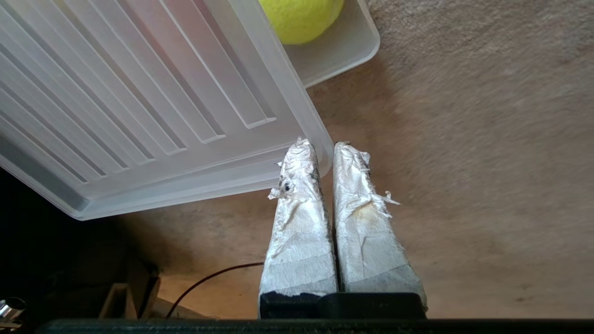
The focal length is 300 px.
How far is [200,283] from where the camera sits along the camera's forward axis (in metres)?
0.83

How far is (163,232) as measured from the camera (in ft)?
1.91

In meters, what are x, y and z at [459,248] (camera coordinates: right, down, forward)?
(0.262, 0.130, 0.482)

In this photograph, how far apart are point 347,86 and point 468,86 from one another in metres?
0.10

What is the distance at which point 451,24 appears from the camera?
21.1 cm

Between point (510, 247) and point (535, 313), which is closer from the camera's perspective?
point (510, 247)

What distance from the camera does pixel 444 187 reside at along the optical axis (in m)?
0.36

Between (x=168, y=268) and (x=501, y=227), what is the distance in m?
0.72

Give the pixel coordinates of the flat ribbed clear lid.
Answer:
[138,92]

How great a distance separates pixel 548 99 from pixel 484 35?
0.305 feet

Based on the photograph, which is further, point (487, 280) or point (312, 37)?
point (487, 280)

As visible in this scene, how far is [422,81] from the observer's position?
0.817 ft

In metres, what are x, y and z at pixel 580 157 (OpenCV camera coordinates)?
(0.284, -0.012, 0.296)

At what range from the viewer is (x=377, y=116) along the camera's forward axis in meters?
0.28

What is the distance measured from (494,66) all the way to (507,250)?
0.36 metres

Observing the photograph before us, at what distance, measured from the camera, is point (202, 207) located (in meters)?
0.48

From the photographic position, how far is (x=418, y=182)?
0.36 meters

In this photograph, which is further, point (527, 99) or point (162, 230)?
point (162, 230)

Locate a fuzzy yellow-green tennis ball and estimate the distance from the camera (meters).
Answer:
[299, 18], 0.163 meters

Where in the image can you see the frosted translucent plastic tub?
(343, 51)
